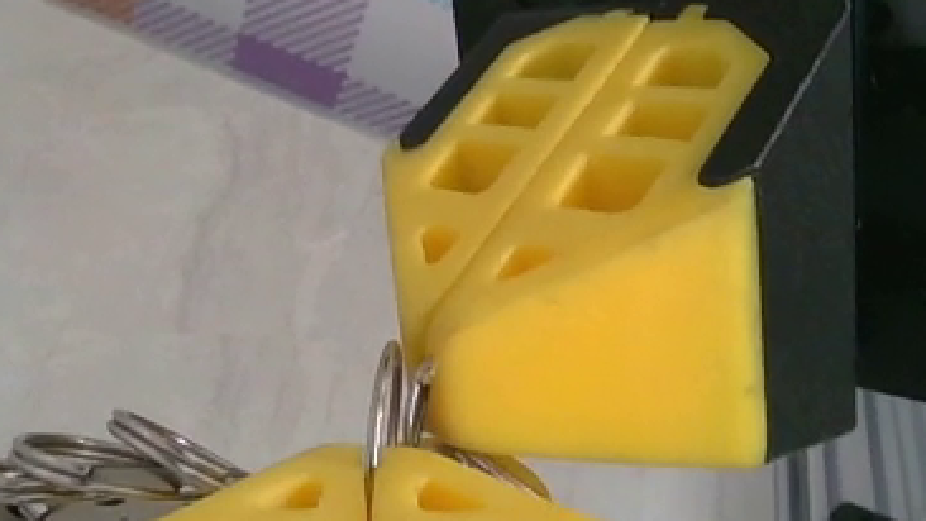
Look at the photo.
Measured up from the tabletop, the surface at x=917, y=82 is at 0.37 meters.
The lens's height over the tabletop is 0.44 meters.
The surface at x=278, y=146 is 0.00 meters above the tabletop.
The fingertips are 0.35 meters off the tabletop.
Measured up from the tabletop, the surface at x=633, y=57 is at 0.37 meters.
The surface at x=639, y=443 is 0.35 meters above the tabletop.
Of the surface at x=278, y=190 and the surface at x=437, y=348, the surface at x=437, y=348 is higher.
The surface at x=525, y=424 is 0.35 meters above the tabletop.
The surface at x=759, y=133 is 0.38 meters above the tabletop.
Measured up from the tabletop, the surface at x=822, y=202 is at 0.37 meters.
